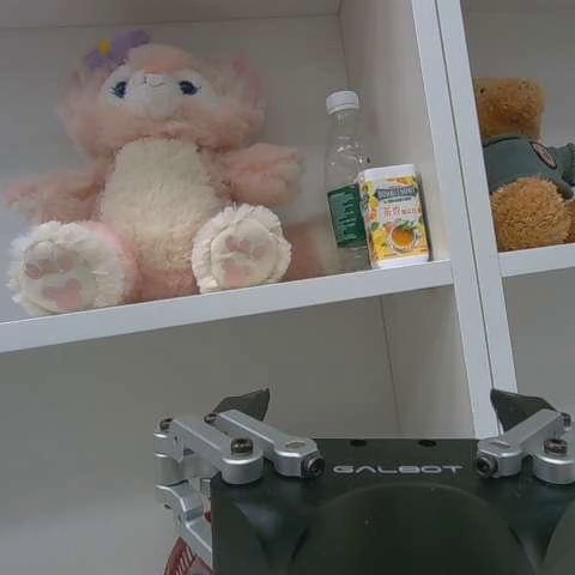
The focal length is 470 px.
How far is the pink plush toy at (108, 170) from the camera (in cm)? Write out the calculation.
Real span ~ 22.4 cm
Endpoints: (15, 184), (281, 147)
Apparent span = sqrt((281 - 15)**2 + (184 - 147)**2) = 269 px
Distance from the camera = focal length * real span / apparent span = 470 * 22.4 / 269 = 39.1 cm
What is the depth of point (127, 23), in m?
0.520
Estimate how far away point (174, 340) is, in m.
0.525
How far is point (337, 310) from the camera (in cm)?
56.1
